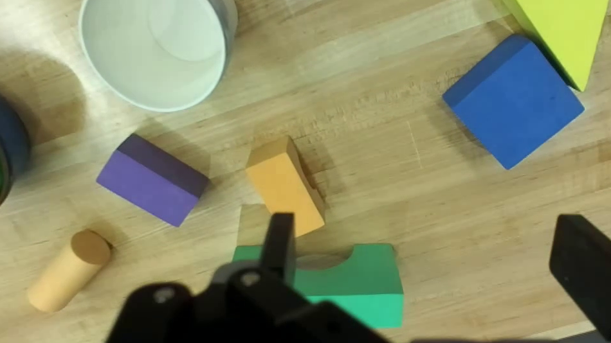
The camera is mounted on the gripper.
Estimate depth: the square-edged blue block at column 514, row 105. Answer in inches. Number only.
13.8
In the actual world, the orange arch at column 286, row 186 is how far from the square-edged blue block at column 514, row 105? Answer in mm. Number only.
189
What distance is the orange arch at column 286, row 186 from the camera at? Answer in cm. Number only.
38.7
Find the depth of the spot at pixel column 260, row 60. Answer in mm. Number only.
385
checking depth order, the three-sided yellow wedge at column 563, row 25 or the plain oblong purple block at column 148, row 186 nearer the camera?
three-sided yellow wedge
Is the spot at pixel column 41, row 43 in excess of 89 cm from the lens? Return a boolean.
false
